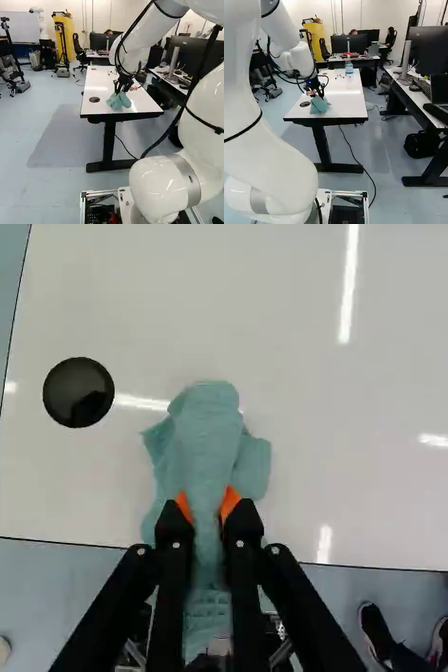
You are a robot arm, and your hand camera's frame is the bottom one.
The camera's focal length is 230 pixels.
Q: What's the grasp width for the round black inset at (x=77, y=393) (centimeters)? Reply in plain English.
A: A gripper closing on the round black inset at (x=77, y=393) needs an opening of about 9 cm.
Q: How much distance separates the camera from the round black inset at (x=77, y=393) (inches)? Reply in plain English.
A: The camera is separated from the round black inset at (x=77, y=393) by 11 in.
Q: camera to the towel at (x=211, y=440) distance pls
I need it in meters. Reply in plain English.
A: The towel at (x=211, y=440) is at a depth of 0.15 m.
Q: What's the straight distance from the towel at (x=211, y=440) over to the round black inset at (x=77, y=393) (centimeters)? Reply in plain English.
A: The straight-line distance between the towel at (x=211, y=440) and the round black inset at (x=77, y=393) is 22 cm.
